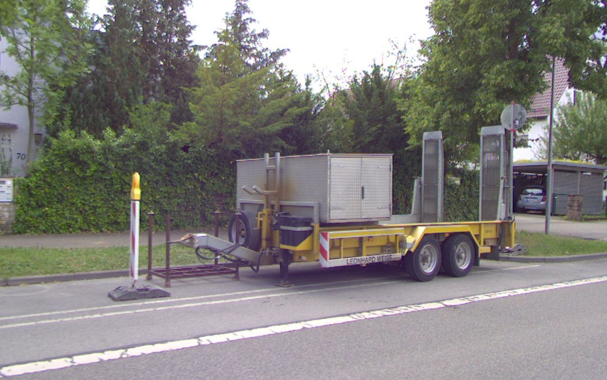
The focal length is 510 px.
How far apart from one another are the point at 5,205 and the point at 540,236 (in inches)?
577

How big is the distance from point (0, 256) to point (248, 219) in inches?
163

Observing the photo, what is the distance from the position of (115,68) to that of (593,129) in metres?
27.3

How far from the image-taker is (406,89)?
1750 cm

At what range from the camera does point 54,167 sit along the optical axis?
1175 cm

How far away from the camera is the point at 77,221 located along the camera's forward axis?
12.0m

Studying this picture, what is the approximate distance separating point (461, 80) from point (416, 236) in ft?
26.1

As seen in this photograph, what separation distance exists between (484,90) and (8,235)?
1221 centimetres

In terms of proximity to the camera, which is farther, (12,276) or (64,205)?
(64,205)

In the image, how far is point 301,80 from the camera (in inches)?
629

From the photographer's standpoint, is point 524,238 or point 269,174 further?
point 524,238

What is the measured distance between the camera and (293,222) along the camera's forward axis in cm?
772

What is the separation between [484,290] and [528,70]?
9.35 meters

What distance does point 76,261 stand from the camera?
27.7 ft

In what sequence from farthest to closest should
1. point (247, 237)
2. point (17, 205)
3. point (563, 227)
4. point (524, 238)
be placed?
point (563, 227) → point (524, 238) → point (17, 205) → point (247, 237)

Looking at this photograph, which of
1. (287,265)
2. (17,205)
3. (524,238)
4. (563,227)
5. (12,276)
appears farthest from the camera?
(563,227)

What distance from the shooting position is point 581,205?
2981 centimetres

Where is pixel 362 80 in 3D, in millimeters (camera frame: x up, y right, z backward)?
(3884, 2121, -19238)

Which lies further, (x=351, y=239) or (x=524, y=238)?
(x=524, y=238)

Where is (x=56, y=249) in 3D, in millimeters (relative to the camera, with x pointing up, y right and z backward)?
(-1057, -4542, -8986)

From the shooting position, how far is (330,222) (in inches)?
310

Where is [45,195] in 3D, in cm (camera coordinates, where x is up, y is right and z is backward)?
(-13, -612, -1155)

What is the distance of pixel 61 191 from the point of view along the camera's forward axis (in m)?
11.8
